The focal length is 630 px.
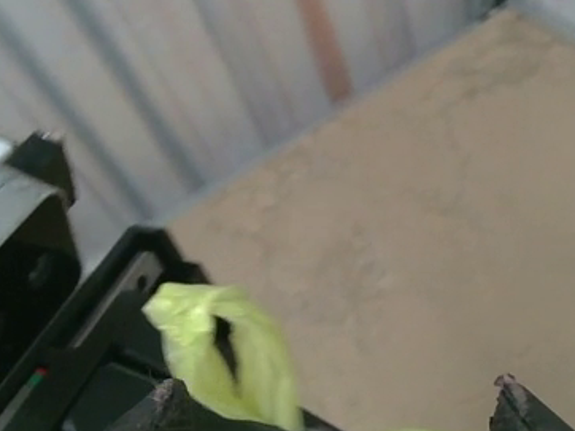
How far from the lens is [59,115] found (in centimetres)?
68.5

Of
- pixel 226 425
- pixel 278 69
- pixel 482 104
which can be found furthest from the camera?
pixel 278 69

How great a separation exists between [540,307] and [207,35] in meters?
0.452

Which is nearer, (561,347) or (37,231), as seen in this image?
(37,231)

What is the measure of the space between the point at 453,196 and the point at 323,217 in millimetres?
138

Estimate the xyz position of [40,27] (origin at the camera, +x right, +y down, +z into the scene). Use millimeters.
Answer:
(-238, -182, 621)

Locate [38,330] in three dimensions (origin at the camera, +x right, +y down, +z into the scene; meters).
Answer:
(-0.061, 0.028, 0.159)

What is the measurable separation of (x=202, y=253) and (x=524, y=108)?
38.7 cm

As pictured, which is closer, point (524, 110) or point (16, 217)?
point (16, 217)

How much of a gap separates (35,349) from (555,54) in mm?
686

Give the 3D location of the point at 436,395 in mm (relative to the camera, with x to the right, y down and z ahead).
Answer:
(123, 148, 512)

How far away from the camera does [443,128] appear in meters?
0.688

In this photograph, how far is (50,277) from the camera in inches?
6.07

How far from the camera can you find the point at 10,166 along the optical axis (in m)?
0.155

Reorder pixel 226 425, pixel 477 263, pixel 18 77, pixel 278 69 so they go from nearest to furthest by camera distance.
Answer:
pixel 226 425
pixel 477 263
pixel 18 77
pixel 278 69

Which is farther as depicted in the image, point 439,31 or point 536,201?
point 439,31

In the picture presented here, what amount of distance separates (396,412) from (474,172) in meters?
0.263

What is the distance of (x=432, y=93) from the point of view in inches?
28.65

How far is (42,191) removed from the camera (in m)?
0.140

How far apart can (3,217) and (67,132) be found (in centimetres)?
60.0

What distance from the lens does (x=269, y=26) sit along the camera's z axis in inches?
28.70

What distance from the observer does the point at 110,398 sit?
0.166 m

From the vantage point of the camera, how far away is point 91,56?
66.0cm
